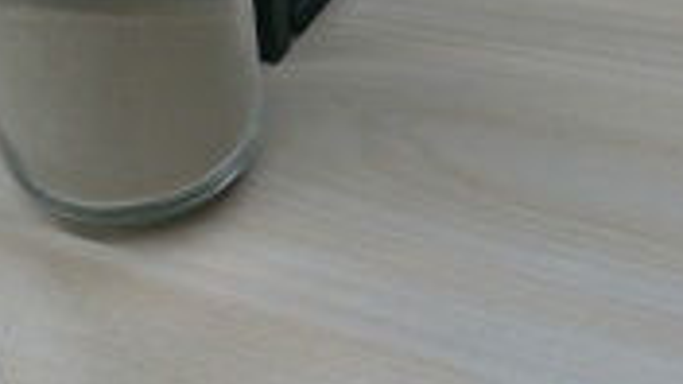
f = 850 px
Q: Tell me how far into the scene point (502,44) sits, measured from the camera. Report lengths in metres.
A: About 0.260 metres from the camera.
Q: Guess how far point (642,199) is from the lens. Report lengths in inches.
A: Estimated at 8.1 inches.
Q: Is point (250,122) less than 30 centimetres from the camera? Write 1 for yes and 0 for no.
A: 1
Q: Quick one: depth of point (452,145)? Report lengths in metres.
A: 0.222 metres or so.
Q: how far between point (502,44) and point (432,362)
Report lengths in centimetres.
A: It's about 12.6 centimetres.
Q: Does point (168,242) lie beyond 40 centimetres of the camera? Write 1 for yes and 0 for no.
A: 0
